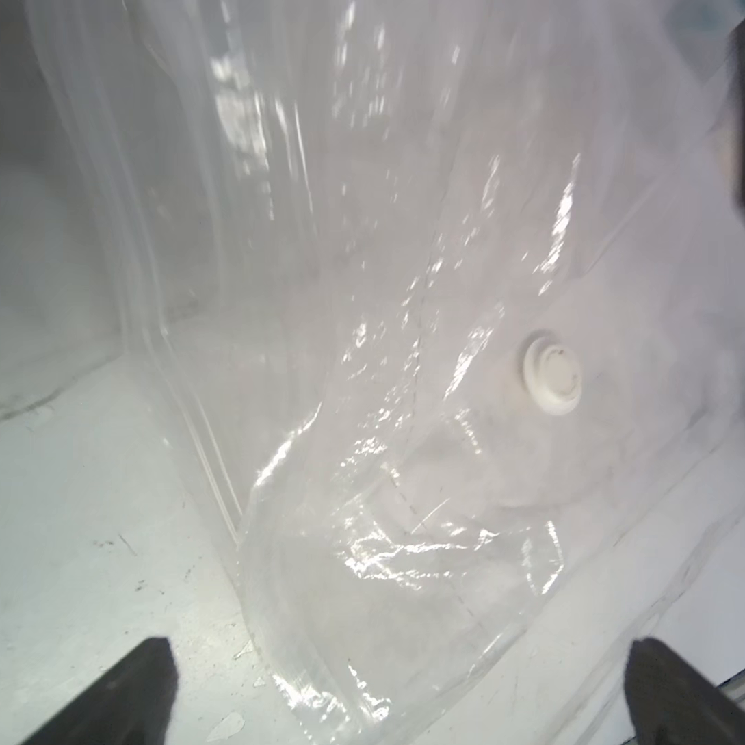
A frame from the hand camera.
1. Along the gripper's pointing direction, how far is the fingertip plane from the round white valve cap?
0.266 metres from the fingertips.
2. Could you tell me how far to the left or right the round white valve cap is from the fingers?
From here, 0.109 metres to the right.
